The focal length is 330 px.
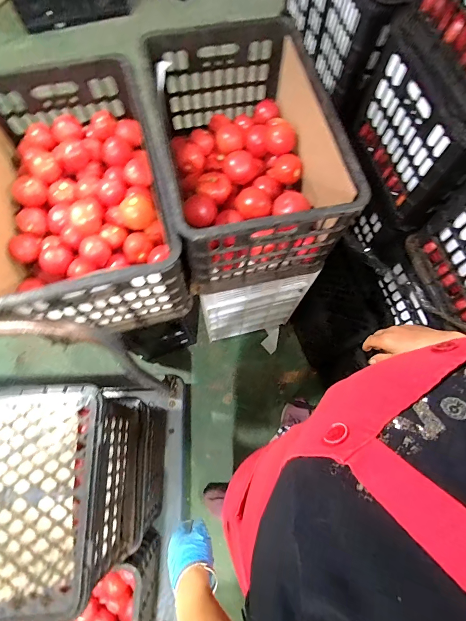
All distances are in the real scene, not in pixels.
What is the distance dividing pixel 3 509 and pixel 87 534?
14.1 centimetres

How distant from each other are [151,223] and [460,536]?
2.079ft

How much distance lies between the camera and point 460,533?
0.530 feet

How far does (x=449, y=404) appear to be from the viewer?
0.816 ft

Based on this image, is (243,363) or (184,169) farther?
(243,363)

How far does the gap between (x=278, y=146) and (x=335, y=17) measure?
0.32 metres

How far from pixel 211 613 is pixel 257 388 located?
91.8 cm

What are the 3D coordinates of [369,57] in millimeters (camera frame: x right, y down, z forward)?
(296, -549, 709)

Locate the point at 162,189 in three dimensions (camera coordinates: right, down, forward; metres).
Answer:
(-0.120, -0.206, 0.555)

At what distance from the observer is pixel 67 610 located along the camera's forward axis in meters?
0.47

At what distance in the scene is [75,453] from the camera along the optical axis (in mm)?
540

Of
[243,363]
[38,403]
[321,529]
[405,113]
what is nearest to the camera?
[321,529]

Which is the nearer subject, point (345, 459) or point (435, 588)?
point (435, 588)

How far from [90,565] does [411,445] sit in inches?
20.70

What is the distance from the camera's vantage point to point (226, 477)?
120.0 cm

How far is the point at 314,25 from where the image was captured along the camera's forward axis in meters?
0.84

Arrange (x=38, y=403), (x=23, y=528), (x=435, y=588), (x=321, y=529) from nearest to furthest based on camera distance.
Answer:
(x=435, y=588), (x=321, y=529), (x=23, y=528), (x=38, y=403)

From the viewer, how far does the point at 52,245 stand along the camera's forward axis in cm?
63.8

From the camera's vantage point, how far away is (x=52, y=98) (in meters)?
0.69

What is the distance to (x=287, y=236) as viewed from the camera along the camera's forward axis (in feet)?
1.95

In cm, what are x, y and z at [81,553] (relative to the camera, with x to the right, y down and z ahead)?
(-22.7, 36.6, 49.2)

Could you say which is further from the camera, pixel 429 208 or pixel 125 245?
pixel 429 208

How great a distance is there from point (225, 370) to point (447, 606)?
1144mm
